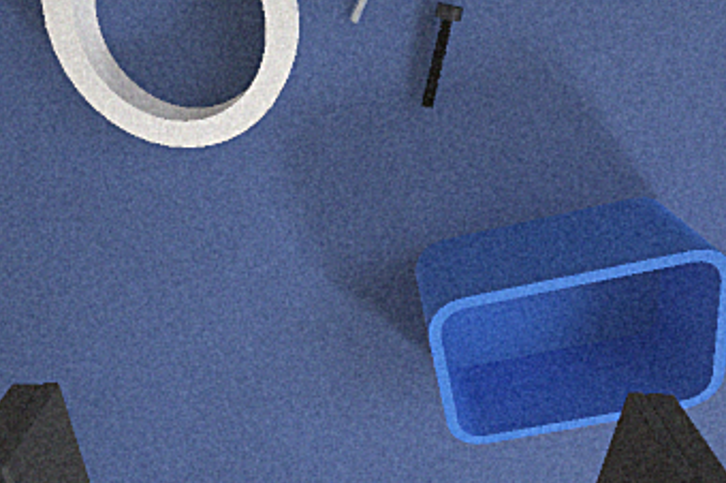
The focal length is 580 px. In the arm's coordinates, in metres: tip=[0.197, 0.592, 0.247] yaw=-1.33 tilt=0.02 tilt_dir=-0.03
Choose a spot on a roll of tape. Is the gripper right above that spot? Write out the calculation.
Roll of tape: at (82, 28)
Going straight down, the gripper lands at: (346, 107)
Error right in the image ≈ -0.108 m
Error up in the image ≈ 0.034 m
Image right, in the arm's axes = (cos(yaw), sin(yaw)) = (cos(-1.33), sin(-1.33)) = (0.238, -0.971)
Image up, in the arm's axes = (-sin(yaw), cos(yaw)) = (0.971, 0.238)
Move = error right × image right + error up × image up = -0.108 × (0.238, -0.971) + 0.034 × (0.971, 0.238) = (0.007, 0.113) m
Target = tip + move = (0.197, 0.592) + (0.007, 0.113) = (0.204, 0.705) m
Distance to move = √(0.007² + 0.113²) = 0.113 m
Lined up (within 0.02 m)? 0.113 ≥ 0.02, so no
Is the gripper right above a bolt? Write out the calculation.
Bolt: at (440, 48)
Going straight down, the gripper lands at: (346, 107)
Error right in the image ≈ 0.040 m
Error up in the image ≈ 0.027 m
Image right, in the arm's axes = (cos(yaw), sin(yaw)) = (cos(-1.33), sin(-1.33)) = (0.238, -0.971)
Image up, in the arm's axes = (-sin(yaw), cos(yaw)) = (0.971, 0.238)
Move = error right × image right + error up × image up = 0.040 × (0.238, -0.971) + 0.027 × (0.971, 0.238) = (0.036, -0.032) m
Target = tip + move = (0.197, 0.592) + (0.036, -0.032) = (0.233, 0.560) m
Distance to move = √(0.036² + (-0.032)²) = 0.048 m
Lined up (within 0.02 m)? 0.048 ≥ 0.02, so no
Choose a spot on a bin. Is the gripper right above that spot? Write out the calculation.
Bin: at (579, 328)
Going straight down, the gripper lands at: (346, 107)
Error right in the image ≈ 0.133 m
Error up in the image ≈ -0.119 m
Image right, in the arm's axes = (cos(yaw), sin(yaw)) = (cos(-1.33), sin(-1.33)) = (0.238, -0.971)
Image up, in the arm's axes = (-sin(yaw), cos(yaw)) = (0.971, 0.238)
Move = error right × image right + error up × image up = 0.133 × (0.238, -0.971) + (-0.119) × (0.971, 0.238) = (-0.084, -0.157) m
Target = tip + move = (0.197, 0.592) + (-0.084, -0.157) = (0.113, 0.435) m
Distance to move = √((-0.084)² + (-0.157)²) = 0.178 m
Lined up (within 0.02 m)? 0.178 ≥ 0.02, so no
